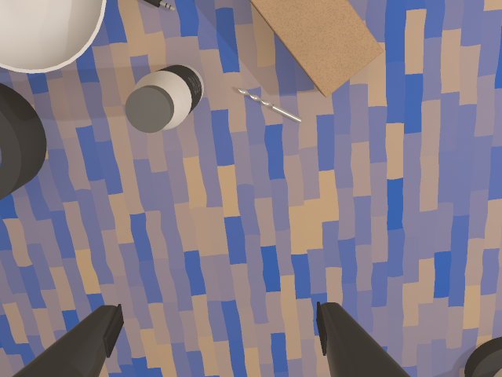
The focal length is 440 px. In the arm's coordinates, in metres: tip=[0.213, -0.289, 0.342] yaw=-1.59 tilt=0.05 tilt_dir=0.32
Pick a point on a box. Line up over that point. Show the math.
Box: pixel (321, 38)
Going straight down, the gripper lands at: (246, 131)
Gap right in the picture ≈ 0.062 m
Gap up in the picture ≈ 0.083 m
Picture right, in the arm's axes = (cos(yaw), sin(yaw)) = (cos(-1.59), sin(-1.59)) = (-0.019, -1.000)
Picture up, in the arm's axes = (-sin(yaw), cos(yaw)) = (1.000, -0.019)
Move = gap right × picture right + gap up × picture up = 0.062 × (-0.019, -1.000) + 0.083 × (1.000, -0.019) = (0.082, -0.064) m
New position = tip + move = (0.213, -0.289) + (0.082, -0.064) = (0.295, -0.353) m
Distance to move = √(0.082² + (-0.064)²) = 0.104 m
Lined up already (within 0.02 m)? 0.104 ≥ 0.02, so no
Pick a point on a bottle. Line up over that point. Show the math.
Bottle: pixel (164, 98)
Going straight down, the gripper lands at: (246, 131)
Gap right in the picture ≈ -0.049 m
Gap up in the picture ≈ 0.049 m
Picture right, in the arm's axes = (cos(yaw), sin(yaw)) = (cos(-1.59), sin(-1.59)) = (-0.019, -1.000)
Picture up, in the arm's axes = (-sin(yaw), cos(yaw)) = (1.000, -0.019)
Move = gap right × picture right + gap up × picture up = -0.049 × (-0.019, -1.000) + 0.049 × (1.000, -0.019) = (0.050, 0.048) m
New position = tip + move = (0.213, -0.289) + (0.050, 0.048) = (0.263, -0.241) m
Distance to move = √(0.050² + 0.048²) = 0.069 m
Lined up already (within 0.02 m)? 0.069 ≥ 0.02, so no
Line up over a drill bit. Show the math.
Drill bit: pixel (273, 106)
Going straight down, the gripper lands at: (246, 131)
Gap right in the picture ≈ 0.025 m
Gap up in the picture ≈ 0.023 m
Picture right, in the arm's axes = (cos(yaw), sin(yaw)) = (cos(-1.59), sin(-1.59)) = (-0.019, -1.000)
Picture up, in the arm's axes = (-sin(yaw), cos(yaw)) = (1.000, -0.019)
Move = gap right × picture right + gap up × picture up = 0.025 × (-0.019, -1.000) + 0.023 × (1.000, -0.019) = (0.023, -0.025) m
New position = tip + move = (0.213, -0.289) + (0.023, -0.025) = (0.236, -0.314) m
Distance to move = √(0.023² + (-0.025)²) = 0.034 m
Lined up already (within 0.02 m)? 0.034 ≥ 0.02, so no
